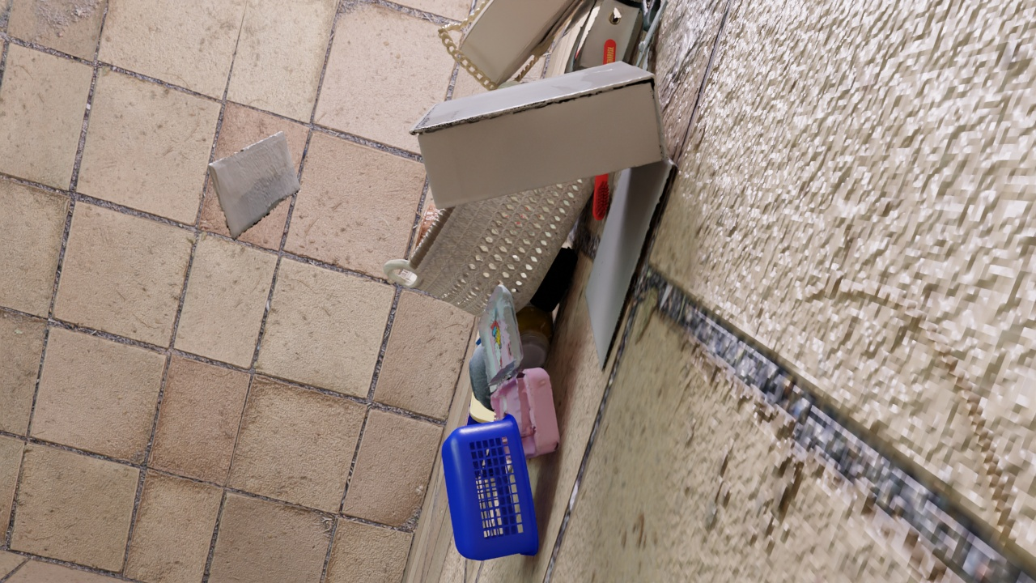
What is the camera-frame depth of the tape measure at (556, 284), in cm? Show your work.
Edge pixels: (575, 251), (540, 309)
Actual size across the view ≈ 7.3 cm
Size in pixels = √((575 - 540)² + (309 - 251)²) = 68 px
Focal length ≈ 740 px
Distance from the camera = focal length · actual size / size in pixels = 740 · 7.3 / 68 = 79.4 cm
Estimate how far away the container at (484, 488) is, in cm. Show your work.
Edge pixels: (477, 423), (498, 558)
Actual size across the view ≈ 11.4 cm
Size in pixels = √((498 - 477)² + (558 - 423)²) = 137 px
Distance from the camera = focal length · actual size / size in pixels = 740 · 11.4 / 137 = 61.6 cm
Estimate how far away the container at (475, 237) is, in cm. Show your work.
Edge pixels: (383, 270), (590, 179)
Actual size across the view ≈ 24.4 cm
Size in pixels = √((590 - 383)² + (270 - 179)²) = 226 px
Distance from the camera = focal length · actual size / size in pixels = 740 · 24.4 / 226 = 79.9 cm
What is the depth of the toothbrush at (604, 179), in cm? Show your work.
Edge pixels: (607, 39), (600, 221)
Actual size across the view ≈ 17.9 cm
Size in pixels = √((607 - 600)² + (221 - 39)²) = 182 px
Distance from the camera = focal length · actual size / size in pixels = 740 · 17.9 / 182 = 72.8 cm
